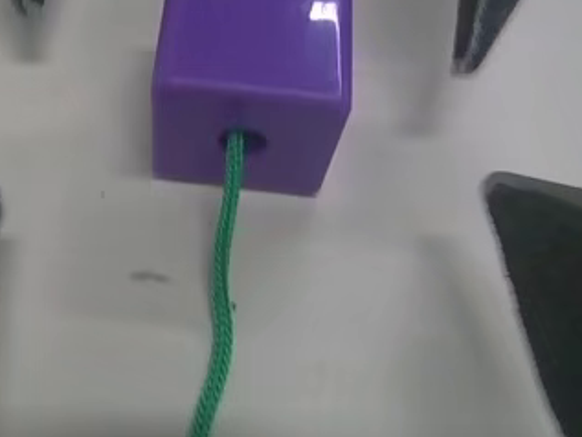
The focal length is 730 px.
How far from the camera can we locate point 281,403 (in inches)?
4.15

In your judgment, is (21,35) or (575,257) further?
(21,35)

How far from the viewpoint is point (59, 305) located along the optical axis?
0.106m

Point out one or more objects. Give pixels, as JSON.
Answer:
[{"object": "lace", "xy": [217, 340]}]

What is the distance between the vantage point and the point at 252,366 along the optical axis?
0.107 meters

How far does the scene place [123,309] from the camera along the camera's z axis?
108mm

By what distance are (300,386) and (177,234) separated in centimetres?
3.0

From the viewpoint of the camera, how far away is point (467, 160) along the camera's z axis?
0.130 m

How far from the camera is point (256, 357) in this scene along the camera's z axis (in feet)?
0.354

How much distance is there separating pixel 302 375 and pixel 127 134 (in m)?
0.049

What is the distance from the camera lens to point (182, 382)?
0.104m

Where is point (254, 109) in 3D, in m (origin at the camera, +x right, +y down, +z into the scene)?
(-0.005, -0.015, 0.101)

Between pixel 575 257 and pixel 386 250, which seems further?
pixel 386 250

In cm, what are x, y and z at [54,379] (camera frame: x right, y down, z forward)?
(-3.3, 2.3, 10.1)

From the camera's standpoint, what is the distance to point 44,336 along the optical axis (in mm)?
104

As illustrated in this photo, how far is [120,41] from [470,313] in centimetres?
7.7
